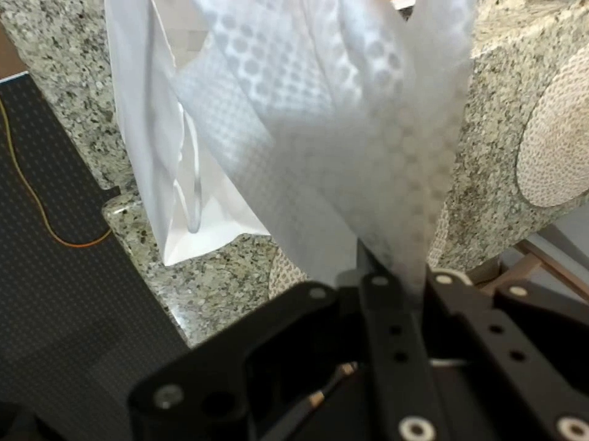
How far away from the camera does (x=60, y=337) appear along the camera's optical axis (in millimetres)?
1644

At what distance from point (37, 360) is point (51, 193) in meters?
0.665

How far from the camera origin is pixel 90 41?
555 mm

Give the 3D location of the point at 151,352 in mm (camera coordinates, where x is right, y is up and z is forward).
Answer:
(-580, -539, 1854)

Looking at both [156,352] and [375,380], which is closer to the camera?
[375,380]

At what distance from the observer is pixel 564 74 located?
2.549 ft

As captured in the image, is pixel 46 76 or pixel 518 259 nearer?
pixel 46 76

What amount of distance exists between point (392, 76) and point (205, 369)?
0.098 meters

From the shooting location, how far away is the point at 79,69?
0.564 meters

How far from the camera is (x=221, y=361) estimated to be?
95mm

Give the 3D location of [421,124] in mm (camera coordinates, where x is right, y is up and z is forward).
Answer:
(38, 29, 134)

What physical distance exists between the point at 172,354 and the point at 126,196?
4.900 feet

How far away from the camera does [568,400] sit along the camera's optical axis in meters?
0.074

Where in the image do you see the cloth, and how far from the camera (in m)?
[336,146], 0.148 m

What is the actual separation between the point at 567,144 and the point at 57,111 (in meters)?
0.897

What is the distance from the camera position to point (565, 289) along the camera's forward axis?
1.387 metres

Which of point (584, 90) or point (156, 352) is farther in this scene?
point (156, 352)

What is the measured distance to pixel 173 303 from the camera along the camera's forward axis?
652 millimetres
